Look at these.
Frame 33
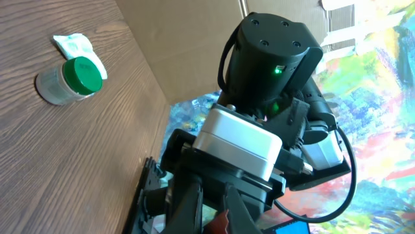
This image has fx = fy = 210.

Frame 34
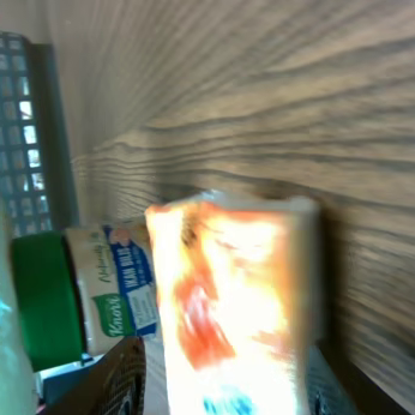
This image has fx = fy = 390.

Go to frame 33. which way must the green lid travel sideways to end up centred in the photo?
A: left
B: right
B
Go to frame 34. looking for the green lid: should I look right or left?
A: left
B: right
A
